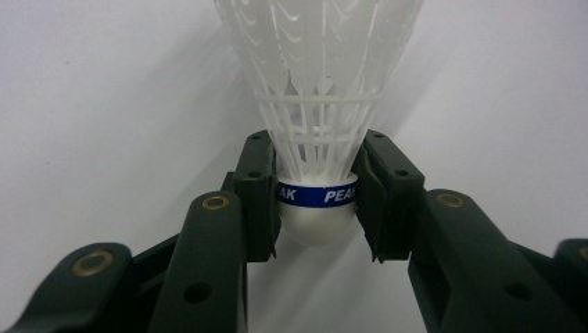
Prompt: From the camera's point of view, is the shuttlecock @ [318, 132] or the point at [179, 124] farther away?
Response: The point at [179, 124], I'd say.

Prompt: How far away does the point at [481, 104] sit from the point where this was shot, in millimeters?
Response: The depth is 126 mm.

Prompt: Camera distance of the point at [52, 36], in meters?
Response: I'd estimate 0.111 m.

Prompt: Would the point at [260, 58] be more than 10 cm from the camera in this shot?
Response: Nope

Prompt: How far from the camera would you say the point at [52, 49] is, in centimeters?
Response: Looks like 11.1 cm.

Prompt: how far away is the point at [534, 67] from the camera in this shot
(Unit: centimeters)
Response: Roughly 13.0 cm from the viewpoint.

